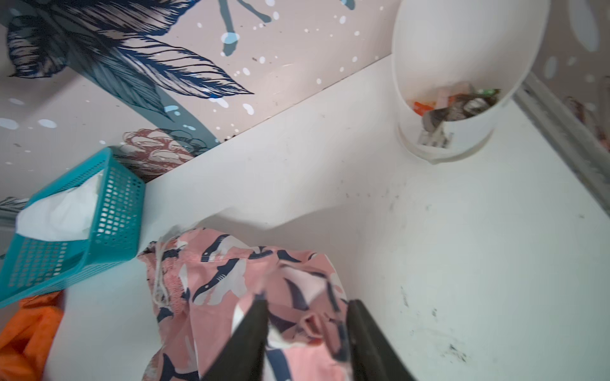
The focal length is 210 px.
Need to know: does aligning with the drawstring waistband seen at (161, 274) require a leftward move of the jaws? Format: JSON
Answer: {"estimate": true}
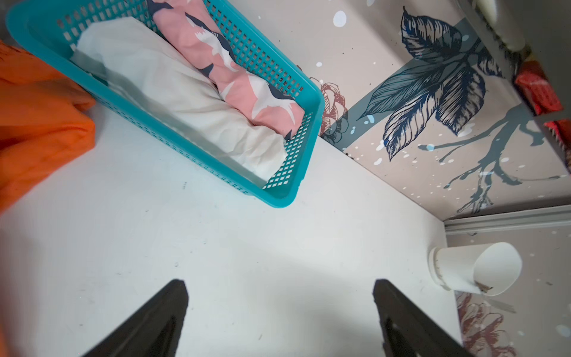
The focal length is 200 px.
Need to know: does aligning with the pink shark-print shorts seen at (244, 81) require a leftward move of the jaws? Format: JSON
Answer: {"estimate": true}
